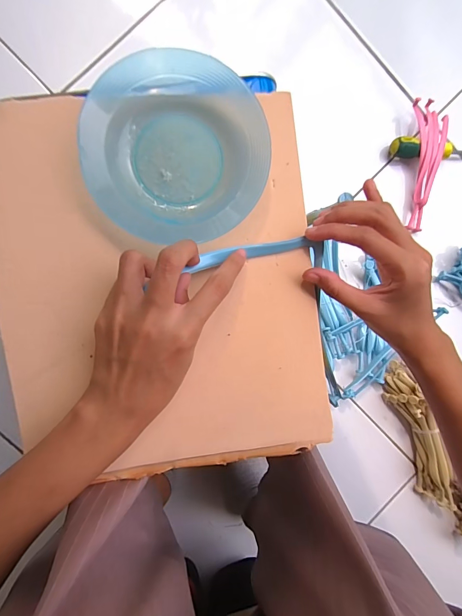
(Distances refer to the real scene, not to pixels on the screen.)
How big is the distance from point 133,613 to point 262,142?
306 mm

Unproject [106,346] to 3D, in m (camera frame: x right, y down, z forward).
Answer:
(-0.081, 0.025, 0.218)

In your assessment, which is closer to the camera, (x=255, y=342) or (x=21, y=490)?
(x=21, y=490)

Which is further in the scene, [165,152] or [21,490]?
[165,152]

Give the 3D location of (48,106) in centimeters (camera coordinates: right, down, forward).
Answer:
(-12.9, -14.3, 23.7)

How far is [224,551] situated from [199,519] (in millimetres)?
68

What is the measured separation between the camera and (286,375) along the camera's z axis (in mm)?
269

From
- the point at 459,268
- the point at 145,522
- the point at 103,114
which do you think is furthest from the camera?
the point at 459,268

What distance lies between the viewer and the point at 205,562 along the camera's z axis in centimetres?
51.2

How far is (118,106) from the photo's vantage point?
23.2cm

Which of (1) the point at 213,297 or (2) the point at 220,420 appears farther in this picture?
(2) the point at 220,420

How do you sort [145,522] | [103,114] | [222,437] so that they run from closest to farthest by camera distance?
[103,114], [222,437], [145,522]

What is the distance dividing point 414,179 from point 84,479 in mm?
572

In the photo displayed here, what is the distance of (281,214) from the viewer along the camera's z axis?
263mm

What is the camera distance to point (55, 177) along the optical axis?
24.4cm

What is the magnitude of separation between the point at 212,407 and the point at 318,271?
0.438 feet

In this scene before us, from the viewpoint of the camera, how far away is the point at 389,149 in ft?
1.689

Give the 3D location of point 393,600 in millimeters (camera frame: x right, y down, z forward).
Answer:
(85, 153, 176)

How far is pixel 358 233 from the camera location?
0.774 ft

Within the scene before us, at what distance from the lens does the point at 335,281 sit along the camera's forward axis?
25.1 centimetres

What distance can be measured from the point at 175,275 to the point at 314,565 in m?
0.212

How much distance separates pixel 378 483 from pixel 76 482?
1.608 feet

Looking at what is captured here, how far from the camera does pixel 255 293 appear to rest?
266 mm
